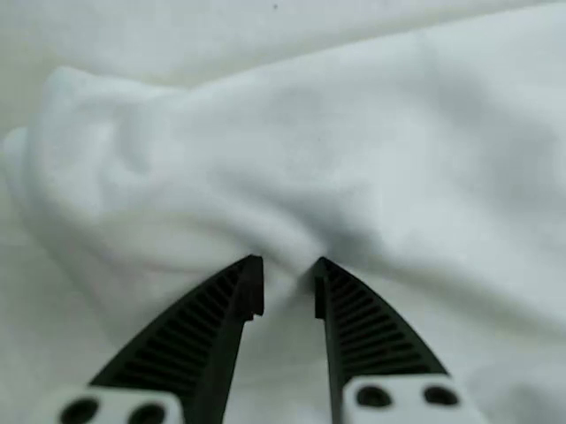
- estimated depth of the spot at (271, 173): 11.8 centimeters.
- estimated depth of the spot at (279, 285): 13.0 centimeters.
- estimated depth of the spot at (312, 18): 11.3 centimeters.
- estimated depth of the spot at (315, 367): 13.9 centimeters.
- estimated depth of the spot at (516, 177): 12.2 centimeters.
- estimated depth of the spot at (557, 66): 11.4 centimeters.
